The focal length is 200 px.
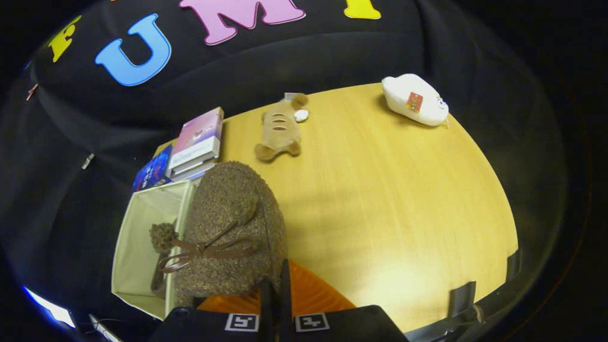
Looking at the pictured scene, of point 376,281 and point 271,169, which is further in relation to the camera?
point 271,169

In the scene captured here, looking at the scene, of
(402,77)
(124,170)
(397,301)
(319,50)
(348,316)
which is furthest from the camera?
(124,170)

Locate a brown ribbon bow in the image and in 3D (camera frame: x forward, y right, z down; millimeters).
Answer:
(201, 250), at (104, -64, 58)

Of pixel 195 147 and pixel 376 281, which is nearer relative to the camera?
pixel 376 281

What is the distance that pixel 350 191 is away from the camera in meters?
0.402

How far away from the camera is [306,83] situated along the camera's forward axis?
2.311ft

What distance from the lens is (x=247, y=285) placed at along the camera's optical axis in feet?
0.294

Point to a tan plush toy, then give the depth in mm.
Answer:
[278,129], 485 mm

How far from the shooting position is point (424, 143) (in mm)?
428

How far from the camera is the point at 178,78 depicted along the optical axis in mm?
550

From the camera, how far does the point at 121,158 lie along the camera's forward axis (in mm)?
714

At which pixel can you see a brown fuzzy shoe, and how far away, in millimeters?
[225,225], 118 millimeters

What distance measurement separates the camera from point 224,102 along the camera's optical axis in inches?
27.46

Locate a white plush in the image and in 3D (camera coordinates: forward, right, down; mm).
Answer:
(414, 99), at (387, 265, -195)

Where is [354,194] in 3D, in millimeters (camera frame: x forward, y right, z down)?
(395, 106, 54)

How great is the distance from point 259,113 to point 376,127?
417mm

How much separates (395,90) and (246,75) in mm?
508

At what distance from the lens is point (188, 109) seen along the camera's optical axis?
2.217ft

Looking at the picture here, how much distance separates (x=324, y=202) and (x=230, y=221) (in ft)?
0.976

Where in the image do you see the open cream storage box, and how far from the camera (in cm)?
(141, 243), 29.8 cm

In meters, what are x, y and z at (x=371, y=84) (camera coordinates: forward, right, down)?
(0.640, 0.257, -0.366)

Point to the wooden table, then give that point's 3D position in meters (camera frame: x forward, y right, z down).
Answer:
[400,212], at (0.343, 0.190, 0.087)

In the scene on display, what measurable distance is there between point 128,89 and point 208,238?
0.857 metres
